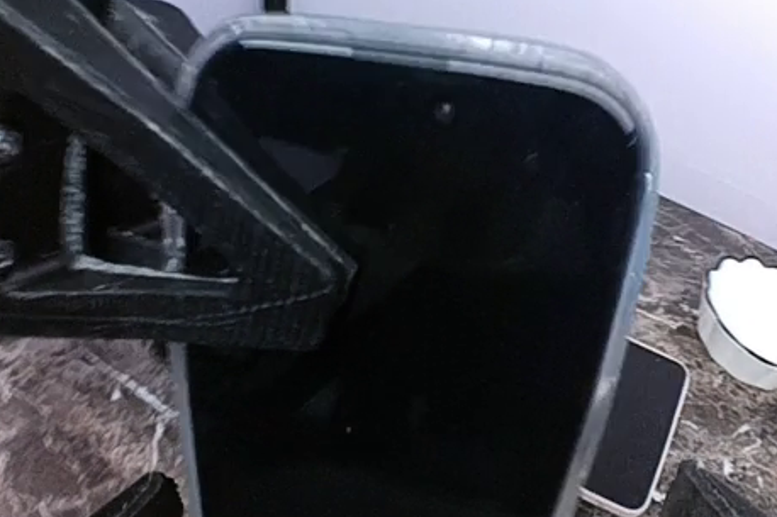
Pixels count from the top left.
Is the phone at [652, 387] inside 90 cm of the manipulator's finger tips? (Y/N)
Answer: Y
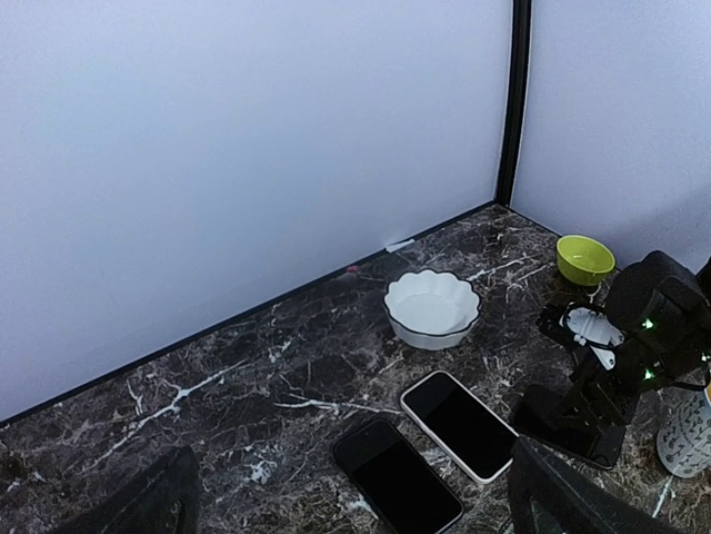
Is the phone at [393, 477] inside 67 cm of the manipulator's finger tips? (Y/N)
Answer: Y
